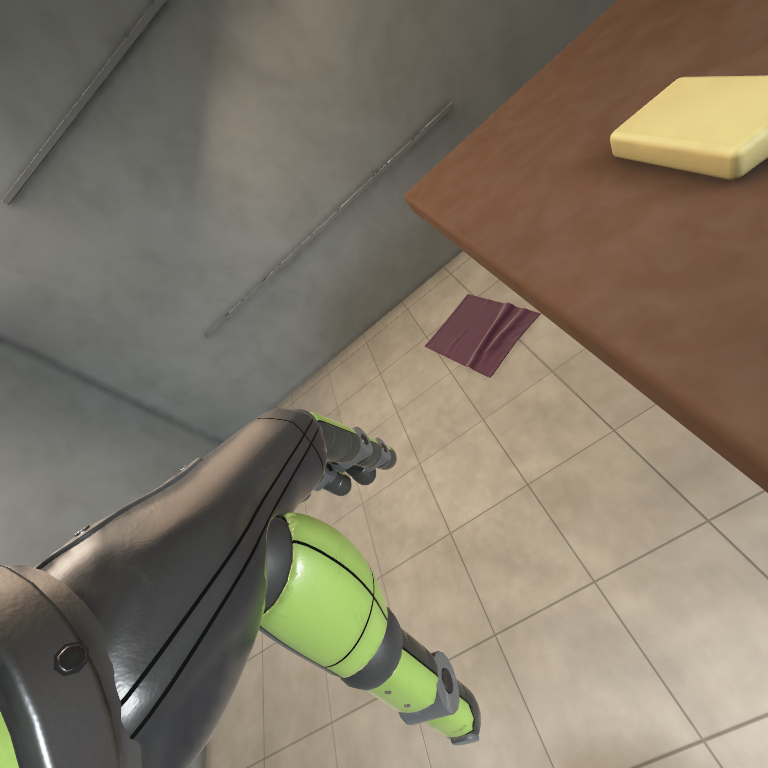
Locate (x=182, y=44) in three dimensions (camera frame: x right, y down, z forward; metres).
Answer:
(-0.694, -1.170, 1.249)

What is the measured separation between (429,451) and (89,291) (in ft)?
5.49

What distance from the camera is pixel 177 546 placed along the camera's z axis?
0.07 metres

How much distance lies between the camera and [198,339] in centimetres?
191.8

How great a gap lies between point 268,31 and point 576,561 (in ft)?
6.50

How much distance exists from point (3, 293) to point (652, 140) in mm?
2254

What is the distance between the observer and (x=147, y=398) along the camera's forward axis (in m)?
2.05

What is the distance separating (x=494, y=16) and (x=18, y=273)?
2.21m

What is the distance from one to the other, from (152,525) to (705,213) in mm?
513

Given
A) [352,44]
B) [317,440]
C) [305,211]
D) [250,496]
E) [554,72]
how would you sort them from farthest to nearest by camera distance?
[305,211]
[352,44]
[554,72]
[317,440]
[250,496]

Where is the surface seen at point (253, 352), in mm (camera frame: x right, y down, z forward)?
(-739, -178, 2053)

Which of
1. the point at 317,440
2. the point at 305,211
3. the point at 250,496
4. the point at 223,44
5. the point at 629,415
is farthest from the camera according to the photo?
the point at 305,211

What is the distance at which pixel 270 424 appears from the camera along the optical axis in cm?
12.2

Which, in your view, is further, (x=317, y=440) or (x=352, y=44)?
(x=352, y=44)

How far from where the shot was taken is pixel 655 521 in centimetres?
91.2

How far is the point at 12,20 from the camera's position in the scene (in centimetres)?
112.2

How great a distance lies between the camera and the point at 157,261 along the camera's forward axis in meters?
1.64

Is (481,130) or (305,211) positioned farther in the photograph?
(305,211)

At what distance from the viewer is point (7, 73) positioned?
1184 millimetres

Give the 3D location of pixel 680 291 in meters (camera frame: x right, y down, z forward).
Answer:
(0.277, -0.086, 0.339)

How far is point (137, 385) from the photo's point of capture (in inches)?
78.20

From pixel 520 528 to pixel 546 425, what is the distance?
345 millimetres

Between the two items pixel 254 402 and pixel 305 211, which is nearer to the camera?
pixel 305 211
